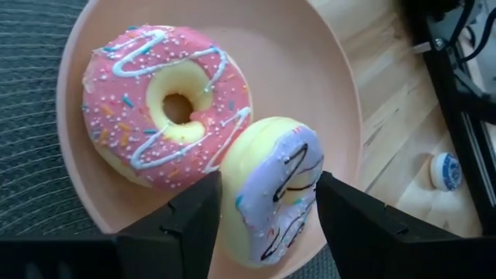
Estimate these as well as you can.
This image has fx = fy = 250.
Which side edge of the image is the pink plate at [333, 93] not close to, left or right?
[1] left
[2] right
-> 1
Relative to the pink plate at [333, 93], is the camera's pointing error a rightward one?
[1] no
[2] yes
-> 1
